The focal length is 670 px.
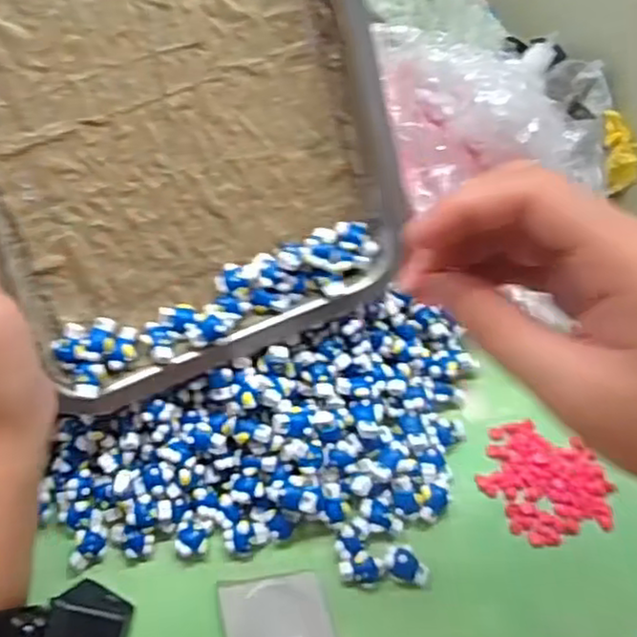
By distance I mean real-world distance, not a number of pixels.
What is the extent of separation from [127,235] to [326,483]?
16.5cm

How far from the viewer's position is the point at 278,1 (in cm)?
30.5

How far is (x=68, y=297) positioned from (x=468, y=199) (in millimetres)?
197

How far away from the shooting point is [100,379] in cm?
32.6

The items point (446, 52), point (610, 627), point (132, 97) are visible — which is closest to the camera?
point (132, 97)

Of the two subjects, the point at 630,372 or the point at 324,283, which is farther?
the point at 324,283

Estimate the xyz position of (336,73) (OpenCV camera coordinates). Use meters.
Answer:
(0.009, -0.120, 0.320)

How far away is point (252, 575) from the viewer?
1.175ft

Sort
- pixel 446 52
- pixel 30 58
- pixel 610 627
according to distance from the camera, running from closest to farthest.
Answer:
pixel 30 58 < pixel 610 627 < pixel 446 52

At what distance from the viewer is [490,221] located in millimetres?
228

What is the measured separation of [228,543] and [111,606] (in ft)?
0.287

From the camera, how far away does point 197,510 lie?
35.9 cm

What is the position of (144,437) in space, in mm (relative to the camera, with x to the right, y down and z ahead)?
(-92, 62, 354)

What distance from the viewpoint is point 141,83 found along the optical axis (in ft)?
0.951

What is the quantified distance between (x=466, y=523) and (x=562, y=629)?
0.058m

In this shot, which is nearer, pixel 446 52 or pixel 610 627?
pixel 610 627

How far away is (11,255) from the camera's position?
0.293m

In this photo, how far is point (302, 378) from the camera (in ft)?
1.240

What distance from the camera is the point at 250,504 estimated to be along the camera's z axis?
36.5cm

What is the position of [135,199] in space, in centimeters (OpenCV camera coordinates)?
(-8.9, -5.8, 31.3)

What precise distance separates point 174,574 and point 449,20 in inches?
17.53

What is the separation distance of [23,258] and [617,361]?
241mm

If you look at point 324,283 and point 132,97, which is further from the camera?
point 324,283
